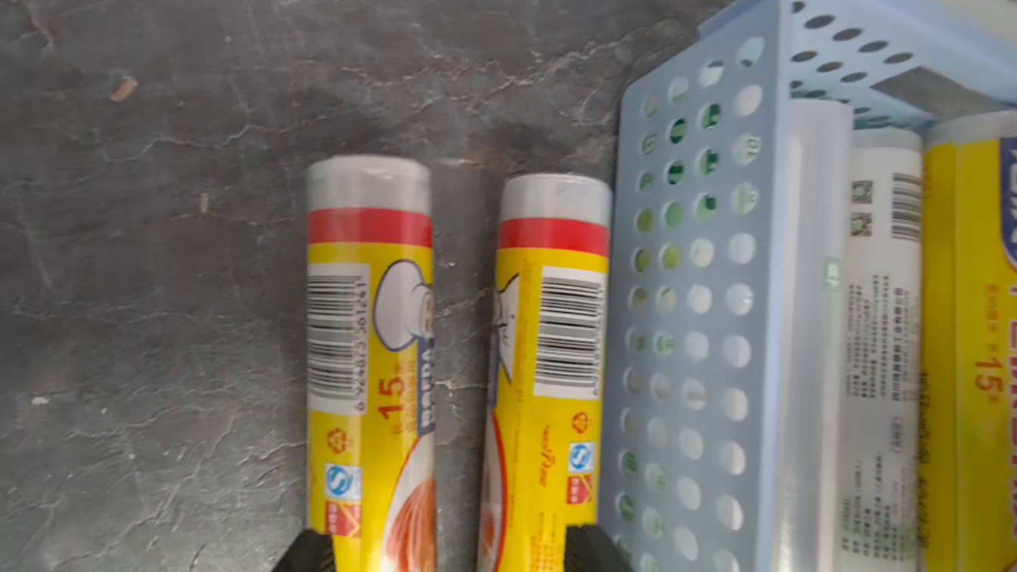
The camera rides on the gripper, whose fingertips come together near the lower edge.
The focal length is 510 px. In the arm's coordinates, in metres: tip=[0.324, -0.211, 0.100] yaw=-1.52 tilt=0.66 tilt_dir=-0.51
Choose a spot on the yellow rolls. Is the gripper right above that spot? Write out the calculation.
Yellow rolls: pixel (385, 432)
Going straight down, the gripper lands at: (371, 480)
Error right in the picture ≈ 0.004 m
Error up in the picture ≈ 0.013 m
Picture right, in the arm's axes = (cos(yaw), sin(yaw)) = (cos(-1.52), sin(-1.52)) = (0.051, -0.999)
Picture up, in the arm's axes = (-sin(yaw), cos(yaw)) = (0.999, 0.051)
Move = error right * picture right + error up * picture up = 0.004 * (0.051, -0.999) + 0.013 * (0.999, 0.051) = (0.013, -0.003) m
New position = tip + move = (0.324, -0.211) + (0.013, -0.003) = (0.337, -0.214) m
Distance to move = sqrt(0.013^2 + (-0.003)^2) = 0.013 m
Lined up (within 0.02 m)? 0.013 < 0.02, so yes
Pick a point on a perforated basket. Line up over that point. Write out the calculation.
Perforated basket: pixel (695, 336)
Going straight down, the gripper lands at: (371, 480)
Error right in the picture ≈ 0.103 m
Error up in the picture ≈ 0.037 m
Picture right, in the arm's axes = (cos(yaw), sin(yaw)) = (cos(-1.52), sin(-1.52)) = (0.051, -0.999)
Picture up, in the arm's axes = (-sin(yaw), cos(yaw)) = (0.999, 0.051)
Move = error right * picture right + error up * picture up = 0.103 * (0.051, -0.999) + 0.037 * (0.999, 0.051) = (0.042, -0.101) m
New position = tip + move = (0.324, -0.211) + (0.042, -0.101) = (0.366, -0.312) m
Distance to move = sqrt(0.042^2 + (-0.101)^2) = 0.109 m
Lined up to begin with (within 0.02 m)? 0.109 >= 0.02, so no
